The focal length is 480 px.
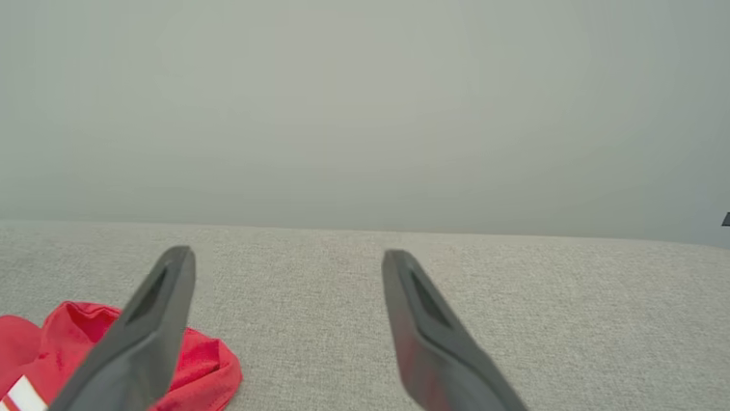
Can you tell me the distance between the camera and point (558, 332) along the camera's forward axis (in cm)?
35.3

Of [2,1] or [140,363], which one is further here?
[2,1]

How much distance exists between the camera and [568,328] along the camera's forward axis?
0.36 meters

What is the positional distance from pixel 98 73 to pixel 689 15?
0.70m

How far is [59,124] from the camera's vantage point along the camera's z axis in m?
0.64

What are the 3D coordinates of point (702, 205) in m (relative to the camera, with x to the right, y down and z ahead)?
(0.416, 0.000, 0.669)

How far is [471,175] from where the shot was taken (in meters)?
0.66

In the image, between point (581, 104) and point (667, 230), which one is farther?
point (667, 230)

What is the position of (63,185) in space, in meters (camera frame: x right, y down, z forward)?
(-0.493, -0.034, 0.700)

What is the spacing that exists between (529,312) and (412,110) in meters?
0.32

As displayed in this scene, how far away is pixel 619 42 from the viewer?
57.4 centimetres

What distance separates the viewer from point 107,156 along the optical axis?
666 millimetres

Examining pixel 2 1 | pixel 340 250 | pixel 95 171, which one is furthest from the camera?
pixel 95 171

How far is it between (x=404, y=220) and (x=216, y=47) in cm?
34.7

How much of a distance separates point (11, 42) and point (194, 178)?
1.046ft

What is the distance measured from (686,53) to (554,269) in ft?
1.07

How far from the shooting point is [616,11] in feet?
1.82

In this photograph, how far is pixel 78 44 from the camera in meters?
0.58

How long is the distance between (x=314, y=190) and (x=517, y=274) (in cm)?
33.4

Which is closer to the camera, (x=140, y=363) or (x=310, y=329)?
(x=140, y=363)

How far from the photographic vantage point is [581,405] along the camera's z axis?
0.974ft

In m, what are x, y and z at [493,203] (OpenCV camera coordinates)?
(0.167, -0.003, 0.675)

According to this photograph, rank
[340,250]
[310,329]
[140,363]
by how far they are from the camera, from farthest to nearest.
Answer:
[340,250], [310,329], [140,363]
